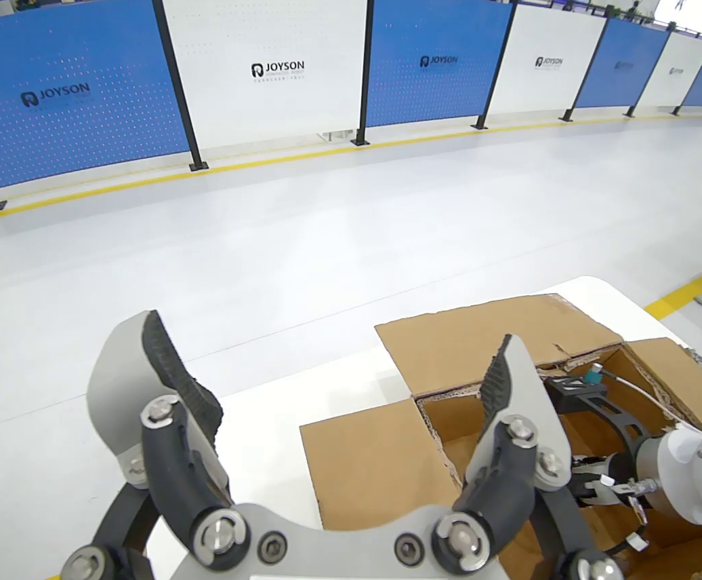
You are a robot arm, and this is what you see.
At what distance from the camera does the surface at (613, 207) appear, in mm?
2494 millimeters.
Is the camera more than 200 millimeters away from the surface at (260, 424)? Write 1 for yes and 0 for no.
1
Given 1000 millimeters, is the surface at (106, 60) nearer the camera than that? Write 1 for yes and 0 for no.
0
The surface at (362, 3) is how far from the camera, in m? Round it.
2.34 meters.
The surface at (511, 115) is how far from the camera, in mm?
3792 millimeters.
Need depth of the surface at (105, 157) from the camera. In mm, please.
2163 millimeters.
